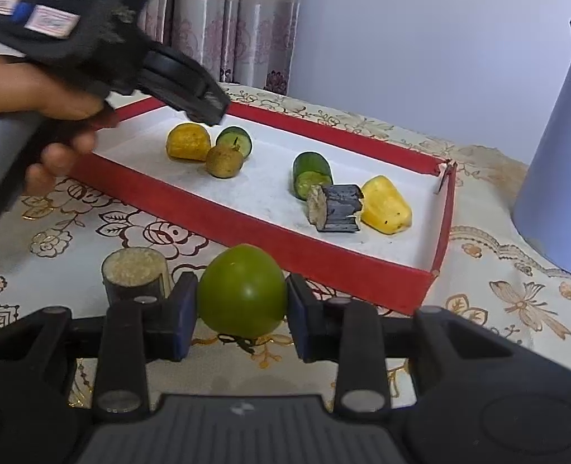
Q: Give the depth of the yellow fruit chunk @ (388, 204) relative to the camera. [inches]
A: Roughly 12.2 inches.
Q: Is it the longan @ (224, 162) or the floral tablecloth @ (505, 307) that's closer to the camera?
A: The floral tablecloth, by the look of it.
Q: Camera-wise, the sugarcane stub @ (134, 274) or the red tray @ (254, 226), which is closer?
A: The nearer one is the sugarcane stub.
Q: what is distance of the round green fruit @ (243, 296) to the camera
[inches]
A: Estimated at 4.9 inches.
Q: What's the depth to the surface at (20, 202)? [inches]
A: Its depth is about 10.9 inches.
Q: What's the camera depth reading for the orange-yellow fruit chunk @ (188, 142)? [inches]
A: I'd estimate 14.0 inches.
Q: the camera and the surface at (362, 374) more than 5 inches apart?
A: No.
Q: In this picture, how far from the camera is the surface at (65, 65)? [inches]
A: About 5.6 inches from the camera.
